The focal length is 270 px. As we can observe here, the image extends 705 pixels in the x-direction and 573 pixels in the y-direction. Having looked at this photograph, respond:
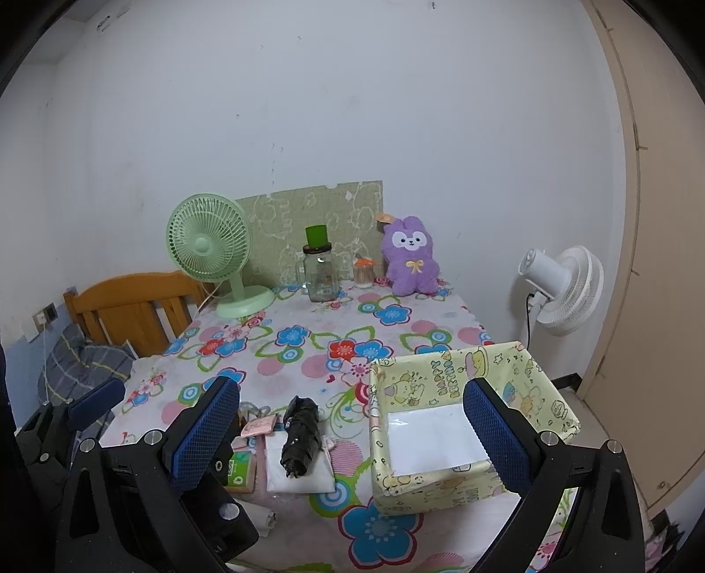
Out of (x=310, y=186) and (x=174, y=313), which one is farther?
(x=174, y=313)

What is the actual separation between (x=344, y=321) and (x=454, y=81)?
74.7 cm

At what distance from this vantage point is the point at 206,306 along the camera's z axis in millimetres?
748

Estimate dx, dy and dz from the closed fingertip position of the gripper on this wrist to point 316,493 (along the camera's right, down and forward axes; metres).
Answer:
(-0.036, 0.161, 0.101)

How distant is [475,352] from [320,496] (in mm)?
244

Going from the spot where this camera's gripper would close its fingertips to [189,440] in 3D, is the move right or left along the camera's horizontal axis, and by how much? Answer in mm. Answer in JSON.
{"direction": "left", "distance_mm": 51}

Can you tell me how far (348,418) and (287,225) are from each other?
1.892 feet

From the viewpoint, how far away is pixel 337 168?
26.55 inches

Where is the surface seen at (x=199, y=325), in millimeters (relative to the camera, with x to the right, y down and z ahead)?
(-393, 61, 633)

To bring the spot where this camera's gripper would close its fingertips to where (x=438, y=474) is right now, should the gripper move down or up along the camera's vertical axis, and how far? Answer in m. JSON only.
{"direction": "down", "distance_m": 0.090}

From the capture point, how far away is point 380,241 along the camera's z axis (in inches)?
30.15

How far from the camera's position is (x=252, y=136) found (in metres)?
0.623

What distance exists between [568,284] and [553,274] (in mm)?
61

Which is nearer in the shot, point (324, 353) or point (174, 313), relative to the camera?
point (324, 353)

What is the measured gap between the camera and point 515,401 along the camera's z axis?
0.278 metres

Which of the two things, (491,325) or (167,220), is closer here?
(167,220)

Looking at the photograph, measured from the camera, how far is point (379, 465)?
182 millimetres

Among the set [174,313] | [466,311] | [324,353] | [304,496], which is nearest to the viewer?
[304,496]

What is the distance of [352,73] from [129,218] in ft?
2.846

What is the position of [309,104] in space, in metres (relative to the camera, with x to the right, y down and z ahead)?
(-0.110, -0.537, 0.590)

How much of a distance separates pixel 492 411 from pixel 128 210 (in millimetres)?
1089

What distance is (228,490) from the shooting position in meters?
0.237

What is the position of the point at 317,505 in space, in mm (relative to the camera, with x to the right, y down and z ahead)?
(-35, 218, 231)

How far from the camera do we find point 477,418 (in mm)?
93

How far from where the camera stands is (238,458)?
267 millimetres

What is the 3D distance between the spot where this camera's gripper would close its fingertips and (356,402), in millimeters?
266

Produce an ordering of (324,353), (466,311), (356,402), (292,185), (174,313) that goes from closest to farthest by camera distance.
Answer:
(356,402), (324,353), (466,311), (292,185), (174,313)
